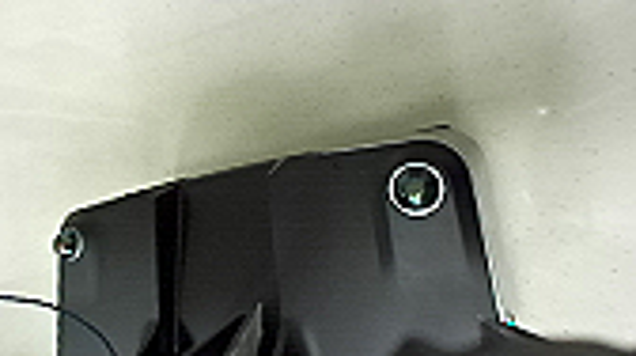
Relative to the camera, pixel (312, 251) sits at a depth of 38 cm.
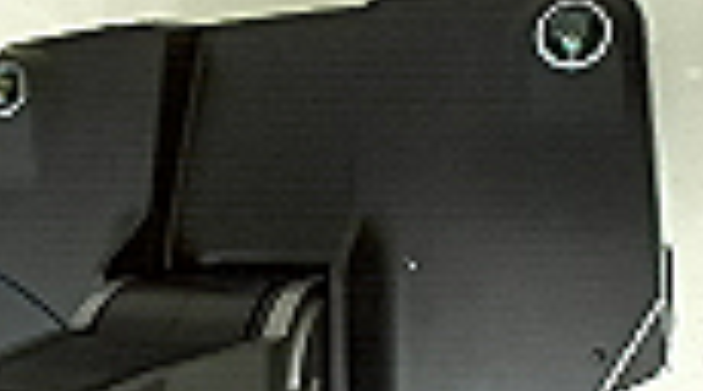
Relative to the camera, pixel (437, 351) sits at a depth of 41 cm.
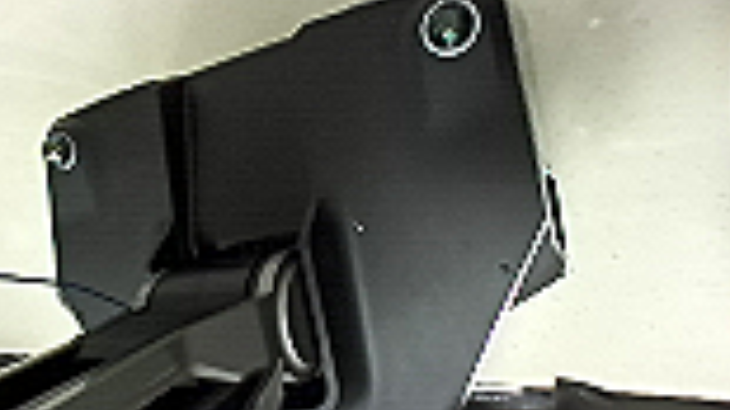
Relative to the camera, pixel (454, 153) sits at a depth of 41 cm.
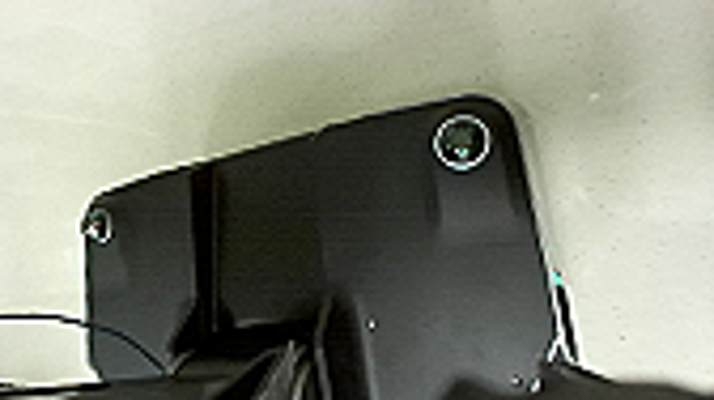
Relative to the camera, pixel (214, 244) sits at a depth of 54 cm.
